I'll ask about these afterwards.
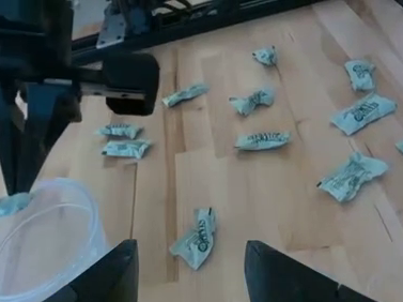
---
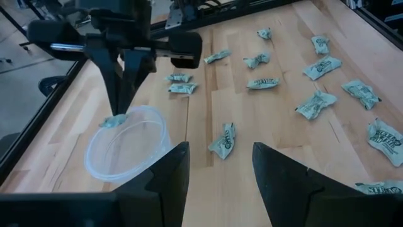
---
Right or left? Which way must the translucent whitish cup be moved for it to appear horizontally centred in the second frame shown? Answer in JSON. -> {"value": "right"}
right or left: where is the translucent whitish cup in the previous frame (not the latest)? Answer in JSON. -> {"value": "left"}
